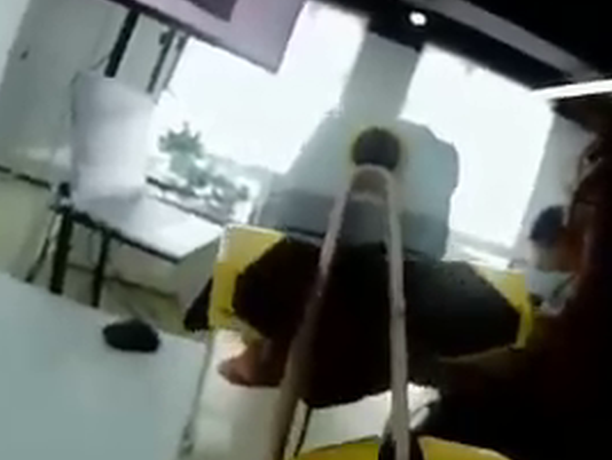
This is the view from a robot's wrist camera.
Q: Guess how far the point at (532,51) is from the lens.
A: About 372.8 centimetres from the camera.
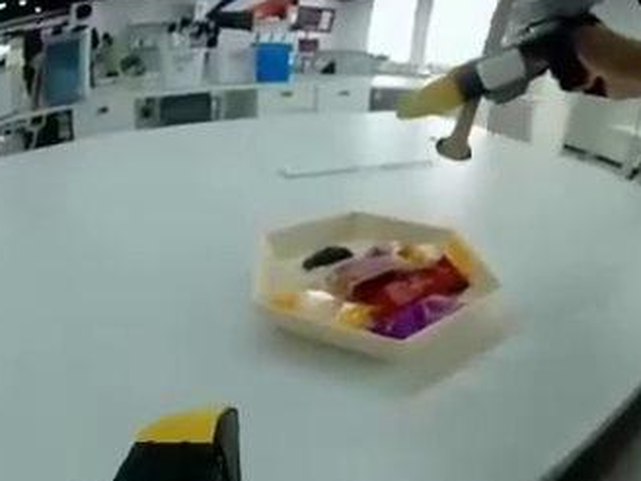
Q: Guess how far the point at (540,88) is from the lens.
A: About 361.4 centimetres from the camera.
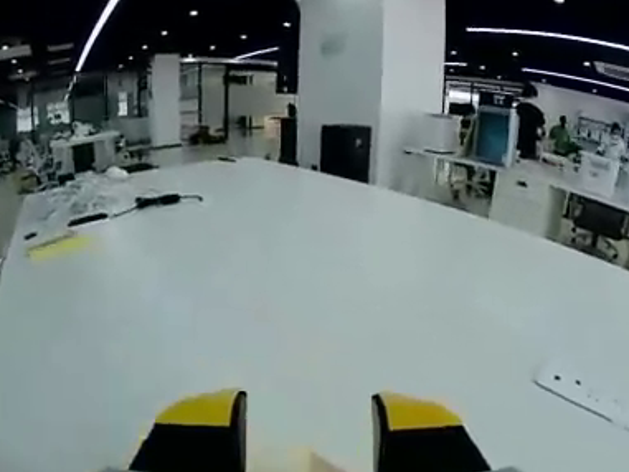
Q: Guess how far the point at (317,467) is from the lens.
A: About 23.5 centimetres from the camera.
